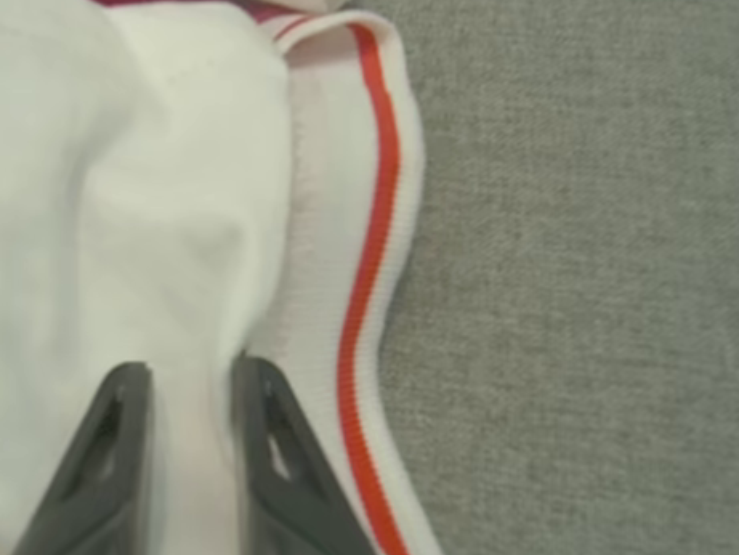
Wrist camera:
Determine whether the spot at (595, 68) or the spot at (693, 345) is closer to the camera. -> spot at (693, 345)
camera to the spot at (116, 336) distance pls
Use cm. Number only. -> 10
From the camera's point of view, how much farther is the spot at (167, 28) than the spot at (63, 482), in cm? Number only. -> 4
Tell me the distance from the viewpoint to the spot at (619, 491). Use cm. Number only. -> 12
